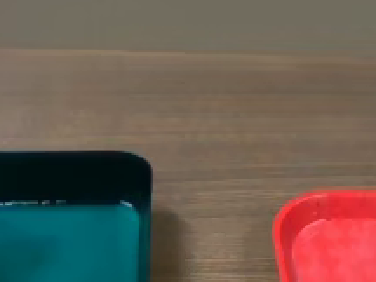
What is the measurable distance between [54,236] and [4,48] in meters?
0.313

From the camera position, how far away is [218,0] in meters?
0.582

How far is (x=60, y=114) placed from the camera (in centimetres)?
49.2

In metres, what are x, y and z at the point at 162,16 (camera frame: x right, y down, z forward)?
(-0.025, -0.131, 0.593)

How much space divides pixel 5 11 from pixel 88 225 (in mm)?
317

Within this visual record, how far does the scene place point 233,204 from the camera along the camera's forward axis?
39.1 cm

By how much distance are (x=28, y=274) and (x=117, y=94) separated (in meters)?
0.225

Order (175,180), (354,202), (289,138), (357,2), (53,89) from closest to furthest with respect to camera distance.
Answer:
1. (354,202)
2. (175,180)
3. (289,138)
4. (53,89)
5. (357,2)

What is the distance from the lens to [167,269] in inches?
13.38

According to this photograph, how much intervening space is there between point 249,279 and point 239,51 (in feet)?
1.092

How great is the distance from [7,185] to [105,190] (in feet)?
0.202

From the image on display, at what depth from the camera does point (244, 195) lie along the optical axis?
399 mm

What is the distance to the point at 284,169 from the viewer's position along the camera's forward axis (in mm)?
427

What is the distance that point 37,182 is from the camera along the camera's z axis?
0.375 metres

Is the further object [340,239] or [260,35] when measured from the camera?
[260,35]

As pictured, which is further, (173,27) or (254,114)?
(173,27)

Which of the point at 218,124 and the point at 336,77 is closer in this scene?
the point at 218,124

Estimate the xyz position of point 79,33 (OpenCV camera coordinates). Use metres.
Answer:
(-0.113, -0.113, 0.604)

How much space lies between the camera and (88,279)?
0.329m

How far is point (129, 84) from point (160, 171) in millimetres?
145

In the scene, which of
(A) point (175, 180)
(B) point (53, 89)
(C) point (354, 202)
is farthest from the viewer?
(B) point (53, 89)

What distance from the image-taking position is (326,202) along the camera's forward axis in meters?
0.379

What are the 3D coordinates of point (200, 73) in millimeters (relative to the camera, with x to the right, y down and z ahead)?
(14, -67, 566)
